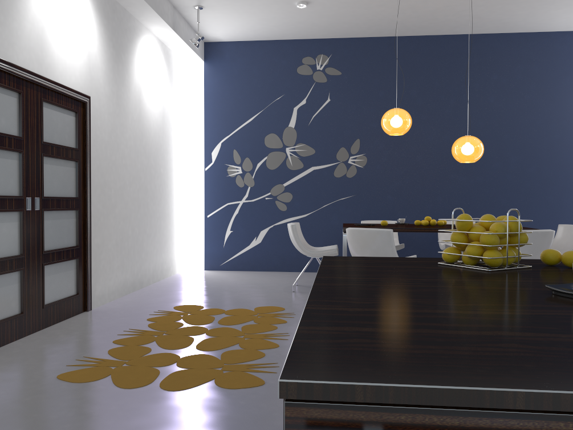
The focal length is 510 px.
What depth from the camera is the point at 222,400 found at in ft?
8.77

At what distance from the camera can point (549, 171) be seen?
7231 millimetres

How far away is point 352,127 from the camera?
24.7ft

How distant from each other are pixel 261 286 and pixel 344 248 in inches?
53.4

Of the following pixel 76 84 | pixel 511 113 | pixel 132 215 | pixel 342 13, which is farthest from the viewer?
pixel 511 113

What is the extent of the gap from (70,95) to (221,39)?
3619mm

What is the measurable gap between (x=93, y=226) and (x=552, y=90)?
21.0 feet

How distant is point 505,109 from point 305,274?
12.3 ft

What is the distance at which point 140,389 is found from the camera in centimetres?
283

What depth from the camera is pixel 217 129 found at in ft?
25.4

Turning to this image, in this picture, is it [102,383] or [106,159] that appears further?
[106,159]

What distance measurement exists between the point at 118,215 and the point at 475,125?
5.08 metres

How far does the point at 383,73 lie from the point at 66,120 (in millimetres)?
4659

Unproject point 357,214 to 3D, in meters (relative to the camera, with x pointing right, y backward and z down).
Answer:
(1.06, -7.54, 0.00)

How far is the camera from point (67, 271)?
14.9 feet

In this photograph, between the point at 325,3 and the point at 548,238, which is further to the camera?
the point at 325,3

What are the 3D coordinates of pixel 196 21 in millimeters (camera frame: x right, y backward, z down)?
(-1216, -6879, -2621)

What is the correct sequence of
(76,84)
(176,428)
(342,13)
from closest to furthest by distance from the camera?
(176,428) → (76,84) → (342,13)

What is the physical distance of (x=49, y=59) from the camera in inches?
165

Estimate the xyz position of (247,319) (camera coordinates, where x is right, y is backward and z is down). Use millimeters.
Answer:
(-351, -4512, 934)

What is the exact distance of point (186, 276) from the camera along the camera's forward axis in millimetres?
7134

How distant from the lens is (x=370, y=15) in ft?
21.7

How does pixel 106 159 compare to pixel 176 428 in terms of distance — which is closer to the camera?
pixel 176 428
